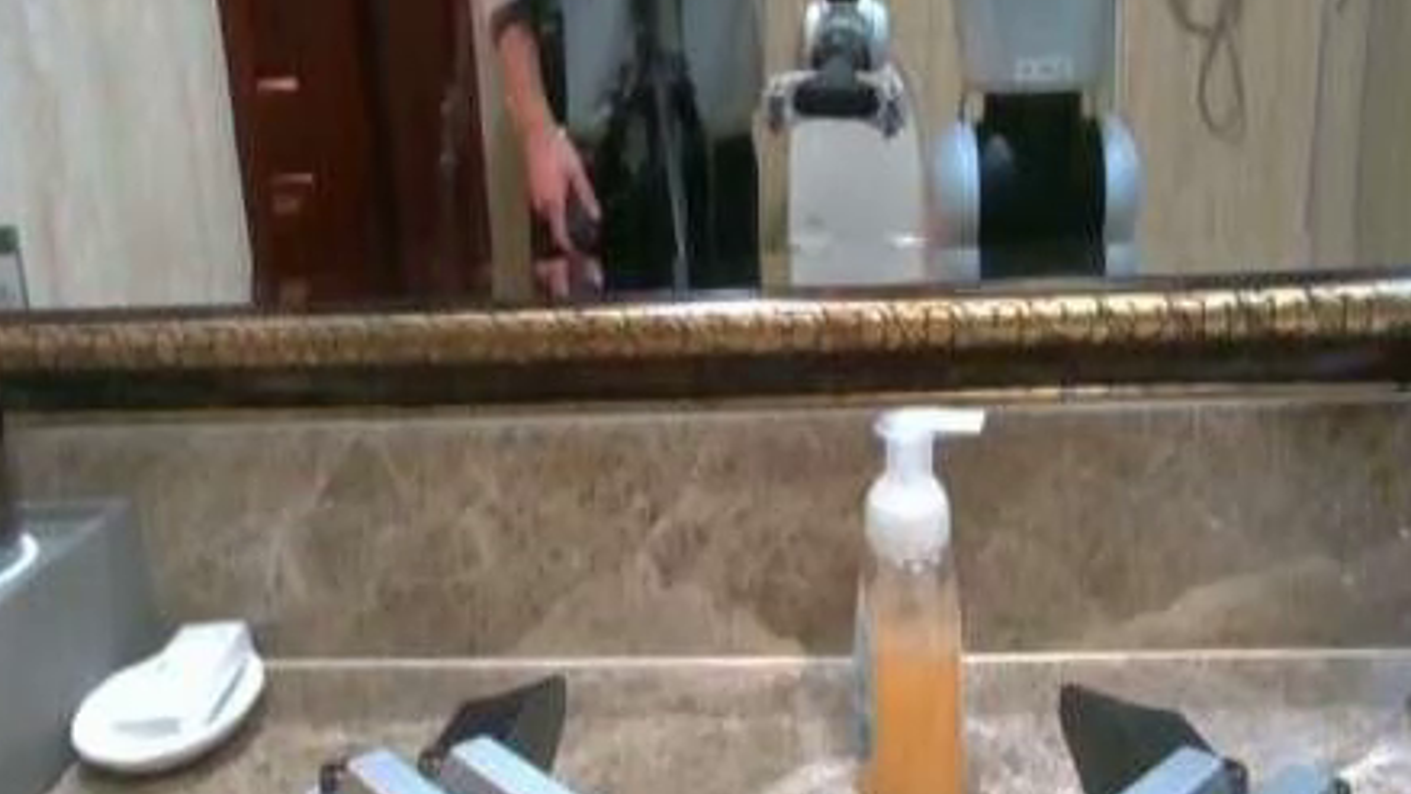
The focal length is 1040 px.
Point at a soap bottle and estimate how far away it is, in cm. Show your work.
Position in the image: (911, 612)
Edges: (856, 615), (959, 621)
Apparent size = sqrt((959 - 856)**2 + (621 - 615)**2) = 103 px
Actual size ~ 4.1 cm
Distance = focal length * actual size / apparent size = 1040 * 4.1 / 103 = 41.4 cm
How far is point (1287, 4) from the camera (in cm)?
215.6
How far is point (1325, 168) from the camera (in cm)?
219.6
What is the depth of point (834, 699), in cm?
49.4
